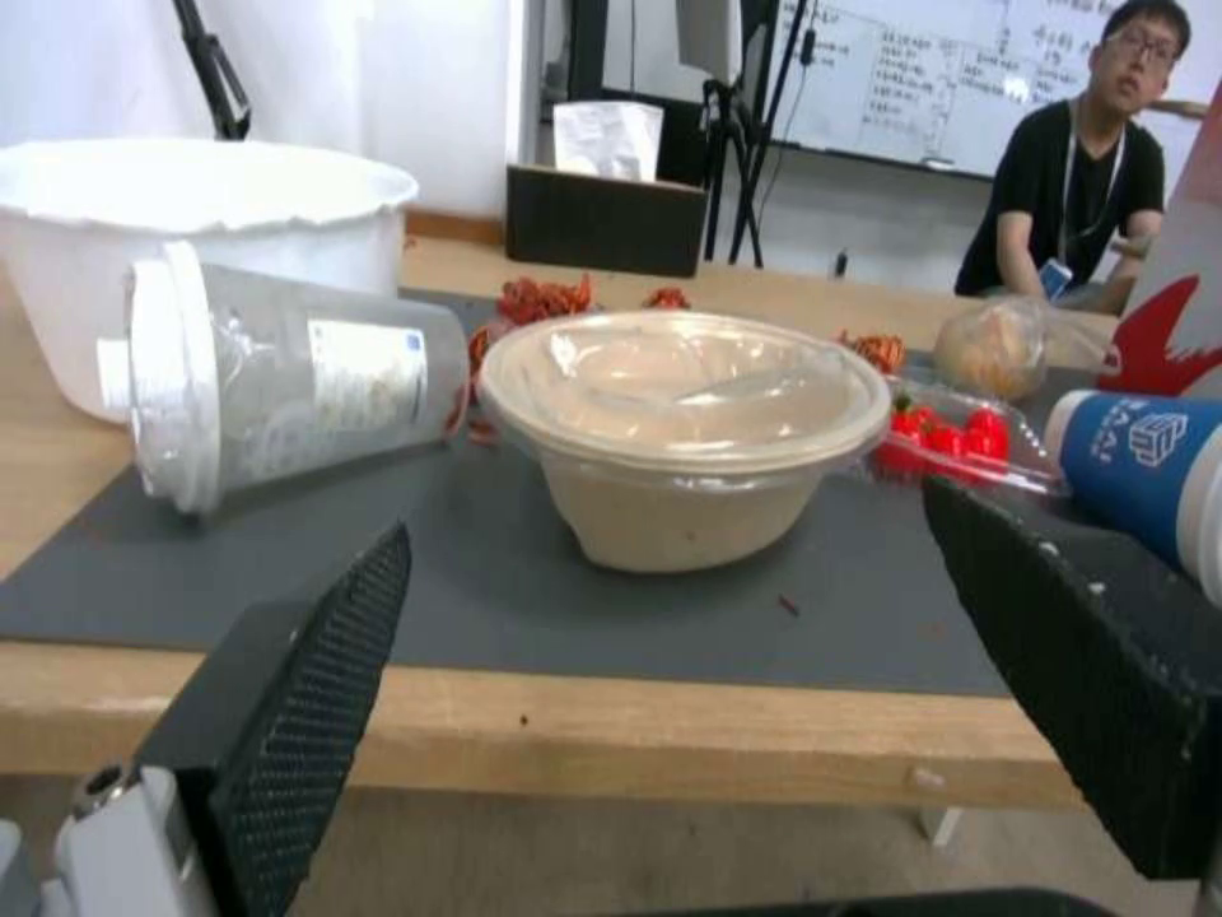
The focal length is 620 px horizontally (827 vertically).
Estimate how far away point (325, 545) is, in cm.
28.6
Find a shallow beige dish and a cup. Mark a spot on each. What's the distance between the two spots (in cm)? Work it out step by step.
Shallow beige dish: at (685, 431), depth ≈ 25.4 cm
Cup: at (1139, 456), depth ≈ 34.1 cm
Difference in the image plane ≈ 26.4 cm
Depth difference = 34.1 - 25.4 = 8.7 cm
Straight-line distance = sqrt(difference in the image plane^2 + depth difference^2) = sqrt(26.4^2 + 8.7^2) = 27.8 cm
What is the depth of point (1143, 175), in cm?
167.1
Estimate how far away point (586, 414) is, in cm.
25.8
